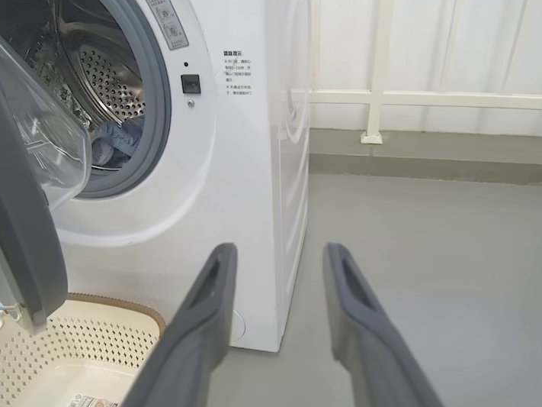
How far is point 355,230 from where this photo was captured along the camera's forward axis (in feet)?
3.012

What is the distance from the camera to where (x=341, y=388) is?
56.3cm

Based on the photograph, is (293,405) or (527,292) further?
(527,292)

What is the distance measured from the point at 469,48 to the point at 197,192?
38.41 inches

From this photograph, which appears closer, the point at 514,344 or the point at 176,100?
the point at 176,100

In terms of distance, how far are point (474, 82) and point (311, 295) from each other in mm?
830

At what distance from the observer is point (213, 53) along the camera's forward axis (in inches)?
14.58

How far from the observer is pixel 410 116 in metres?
1.214

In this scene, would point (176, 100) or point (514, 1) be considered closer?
point (176, 100)

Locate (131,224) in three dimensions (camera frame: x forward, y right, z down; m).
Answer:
(0.533, -0.200, 0.030)

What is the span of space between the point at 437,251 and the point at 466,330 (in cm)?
22.5

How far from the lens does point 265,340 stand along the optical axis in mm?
586

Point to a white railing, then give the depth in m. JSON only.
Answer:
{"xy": [505, 102], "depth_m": 1.058}

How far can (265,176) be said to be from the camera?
1.418 feet

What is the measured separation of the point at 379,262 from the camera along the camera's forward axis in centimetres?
81.2

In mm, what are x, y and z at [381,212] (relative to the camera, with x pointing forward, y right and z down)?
(983, 288, 23)

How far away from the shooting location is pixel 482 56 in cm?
104.8

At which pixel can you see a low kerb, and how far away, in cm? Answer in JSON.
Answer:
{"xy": [505, 164], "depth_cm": 106.7}

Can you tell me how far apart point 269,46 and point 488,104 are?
950 millimetres
